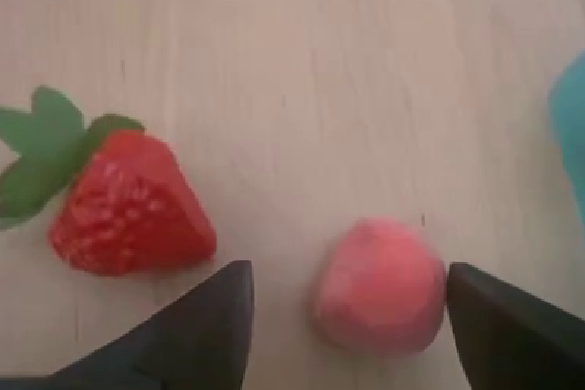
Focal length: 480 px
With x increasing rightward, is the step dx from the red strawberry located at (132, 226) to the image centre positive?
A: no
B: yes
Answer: B
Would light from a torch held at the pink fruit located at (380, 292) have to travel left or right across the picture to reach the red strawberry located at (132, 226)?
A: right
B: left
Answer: B
